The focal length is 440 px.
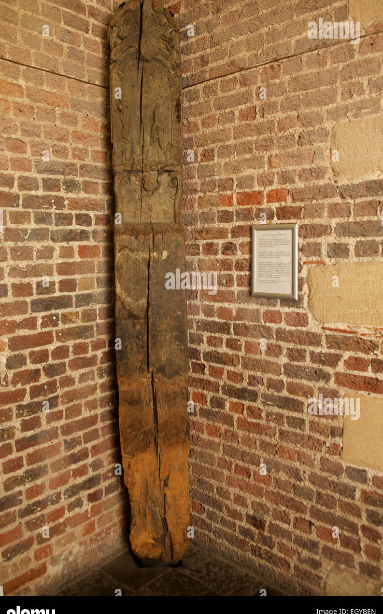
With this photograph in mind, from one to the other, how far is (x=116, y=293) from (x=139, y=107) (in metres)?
1.05

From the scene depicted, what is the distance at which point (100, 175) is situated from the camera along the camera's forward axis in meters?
2.62

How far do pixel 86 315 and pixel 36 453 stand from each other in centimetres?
80

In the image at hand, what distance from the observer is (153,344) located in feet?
8.33

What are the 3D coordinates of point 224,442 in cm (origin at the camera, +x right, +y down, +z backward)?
(20, 82, -268)

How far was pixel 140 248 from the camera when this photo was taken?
2502mm

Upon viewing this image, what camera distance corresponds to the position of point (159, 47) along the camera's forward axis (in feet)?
8.18

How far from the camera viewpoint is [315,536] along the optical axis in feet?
7.58

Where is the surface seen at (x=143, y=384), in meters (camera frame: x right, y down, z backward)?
(-0.28, 0.45, -2.55)

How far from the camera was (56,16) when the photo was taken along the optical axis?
2.34 metres

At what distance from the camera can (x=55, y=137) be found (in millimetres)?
2383

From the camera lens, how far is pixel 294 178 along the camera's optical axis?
2.27 m

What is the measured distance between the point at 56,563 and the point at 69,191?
2065 millimetres

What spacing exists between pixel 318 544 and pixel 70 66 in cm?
288

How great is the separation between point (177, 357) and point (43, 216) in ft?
3.52

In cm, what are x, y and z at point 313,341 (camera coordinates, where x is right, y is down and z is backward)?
(62, 18, -226)

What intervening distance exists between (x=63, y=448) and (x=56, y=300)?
0.84m

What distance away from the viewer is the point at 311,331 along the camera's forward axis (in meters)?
2.26
